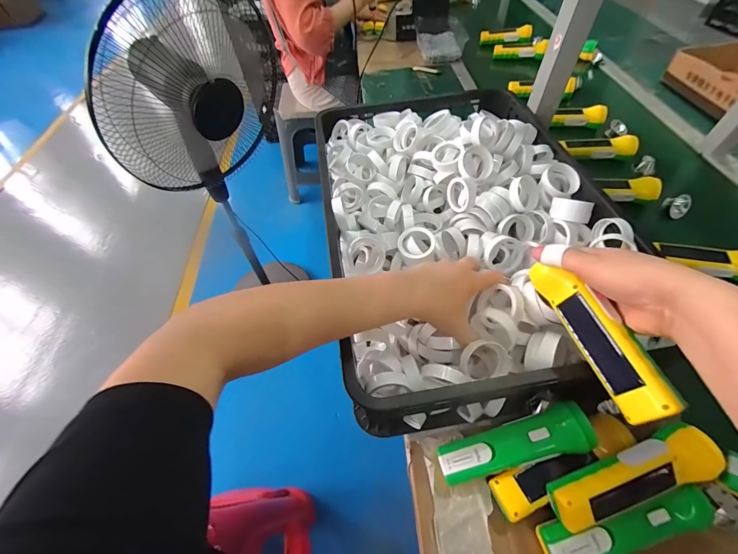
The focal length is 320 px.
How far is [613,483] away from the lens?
310 millimetres

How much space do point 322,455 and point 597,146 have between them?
3.941 ft

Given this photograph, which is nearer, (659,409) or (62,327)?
(659,409)

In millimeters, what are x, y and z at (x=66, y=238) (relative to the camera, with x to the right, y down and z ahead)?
(-1820, -232, 1938)

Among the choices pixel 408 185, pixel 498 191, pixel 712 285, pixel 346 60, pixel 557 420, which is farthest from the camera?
pixel 346 60

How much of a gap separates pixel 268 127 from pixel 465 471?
219.1cm

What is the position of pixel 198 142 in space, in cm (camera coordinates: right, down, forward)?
(-42.0, -33.2, 79.4)

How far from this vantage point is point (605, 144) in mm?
716

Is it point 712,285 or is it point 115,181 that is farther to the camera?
point 115,181

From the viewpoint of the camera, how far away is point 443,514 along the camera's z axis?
0.360 meters

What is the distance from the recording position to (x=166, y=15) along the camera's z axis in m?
0.553

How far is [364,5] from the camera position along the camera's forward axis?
113.3cm

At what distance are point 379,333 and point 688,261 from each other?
1.838 ft

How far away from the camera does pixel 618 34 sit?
113.5 centimetres

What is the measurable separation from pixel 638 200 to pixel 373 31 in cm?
112.1

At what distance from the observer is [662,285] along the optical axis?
24.7 cm

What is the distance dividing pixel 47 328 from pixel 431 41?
2.070 meters

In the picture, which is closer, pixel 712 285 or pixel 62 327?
pixel 712 285

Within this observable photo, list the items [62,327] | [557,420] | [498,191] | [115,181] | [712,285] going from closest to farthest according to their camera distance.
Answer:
[712,285] < [557,420] < [498,191] < [62,327] < [115,181]

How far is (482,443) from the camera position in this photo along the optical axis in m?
0.359

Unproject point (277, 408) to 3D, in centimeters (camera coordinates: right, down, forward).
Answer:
(-31.6, 45.5, 111.3)

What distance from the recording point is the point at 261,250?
1.231 metres

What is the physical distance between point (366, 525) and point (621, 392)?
1.033 metres
